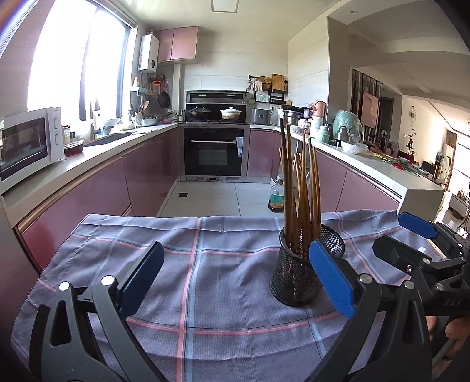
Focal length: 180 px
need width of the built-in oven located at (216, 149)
Somewhere near 0.82 m.
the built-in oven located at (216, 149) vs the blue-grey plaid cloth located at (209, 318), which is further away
It would be the built-in oven.
